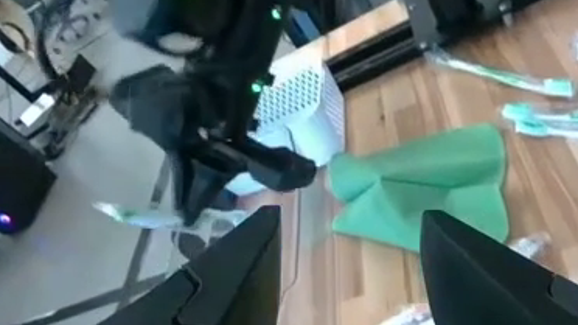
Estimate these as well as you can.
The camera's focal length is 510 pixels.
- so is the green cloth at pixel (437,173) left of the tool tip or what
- no
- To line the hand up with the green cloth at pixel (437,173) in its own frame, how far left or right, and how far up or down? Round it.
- It's 12cm to the right and 14cm down.
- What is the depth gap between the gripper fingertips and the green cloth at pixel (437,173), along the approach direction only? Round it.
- Around 38cm to go.
